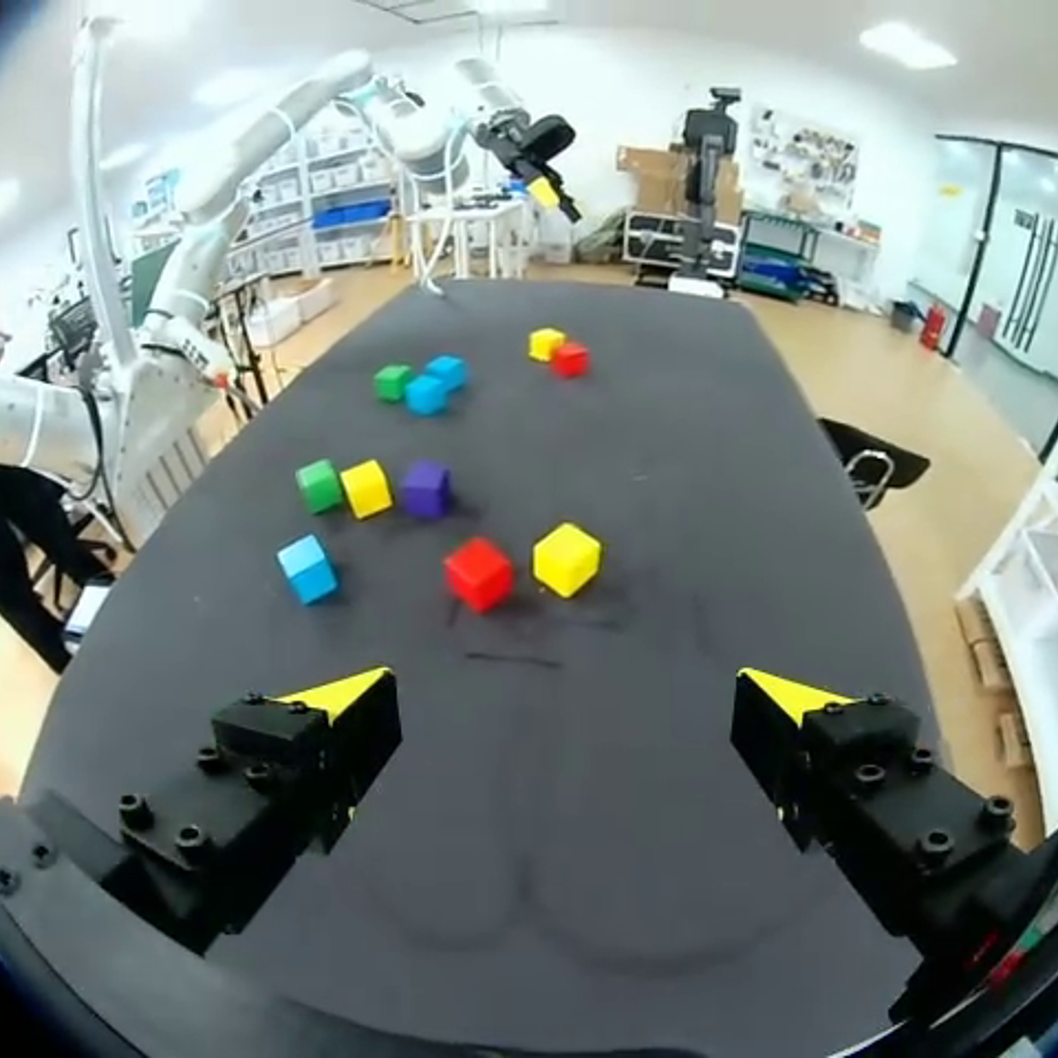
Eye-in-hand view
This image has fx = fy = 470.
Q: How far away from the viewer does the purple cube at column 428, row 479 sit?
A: about 34.1 cm
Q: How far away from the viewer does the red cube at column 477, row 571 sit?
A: about 28.1 cm
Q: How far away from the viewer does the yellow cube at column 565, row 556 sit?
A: about 29.5 cm
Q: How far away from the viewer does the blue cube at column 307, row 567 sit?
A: about 27.0 cm
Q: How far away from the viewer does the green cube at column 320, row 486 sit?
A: about 33.9 cm
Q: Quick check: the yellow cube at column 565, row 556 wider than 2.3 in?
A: no
